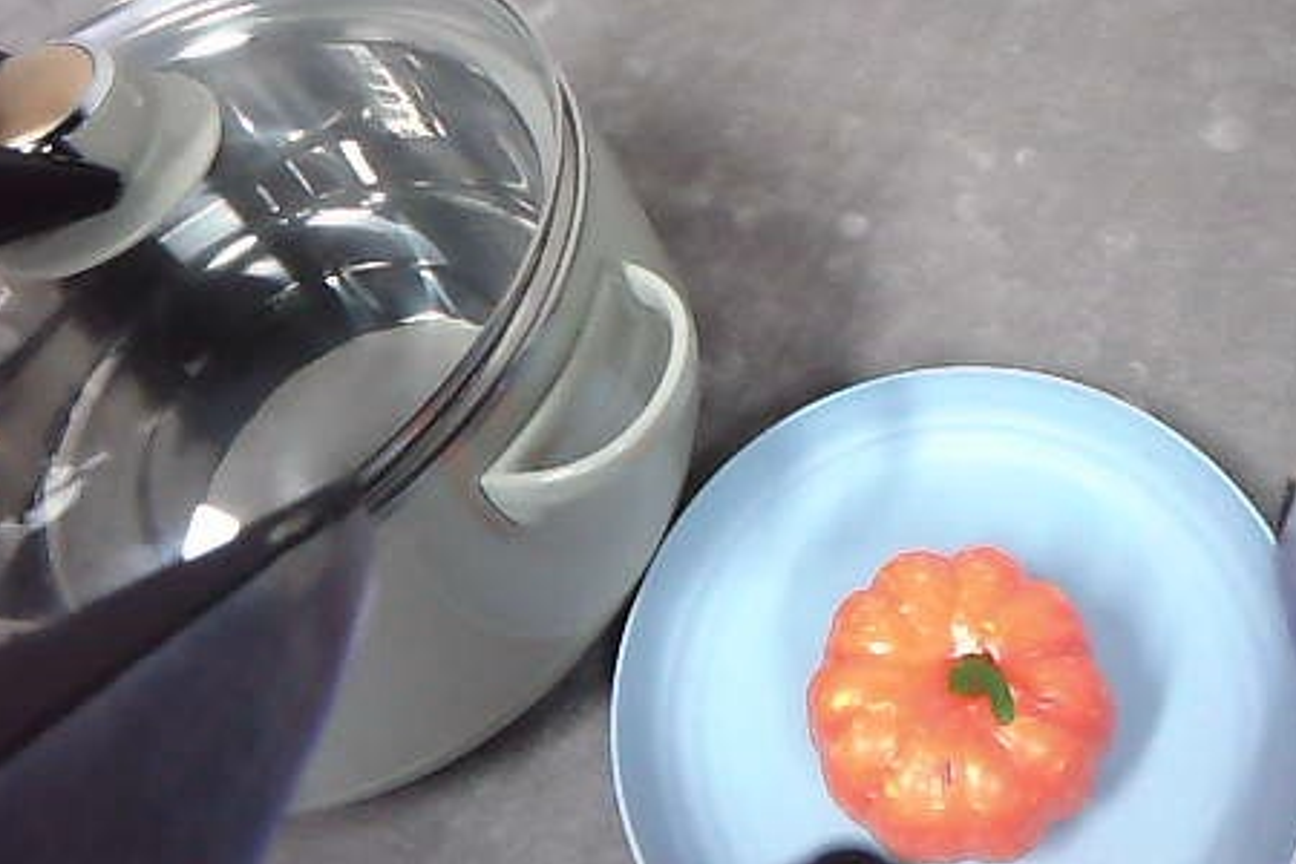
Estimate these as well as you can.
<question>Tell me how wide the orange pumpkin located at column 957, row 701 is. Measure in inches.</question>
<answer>3.0 inches.</answer>
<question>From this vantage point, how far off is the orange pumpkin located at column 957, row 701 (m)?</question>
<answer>0.327 meters.</answer>
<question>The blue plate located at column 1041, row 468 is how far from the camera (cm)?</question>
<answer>41.7 centimeters.</answer>
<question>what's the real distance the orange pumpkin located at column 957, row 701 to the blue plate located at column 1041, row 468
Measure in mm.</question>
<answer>107 millimeters.</answer>
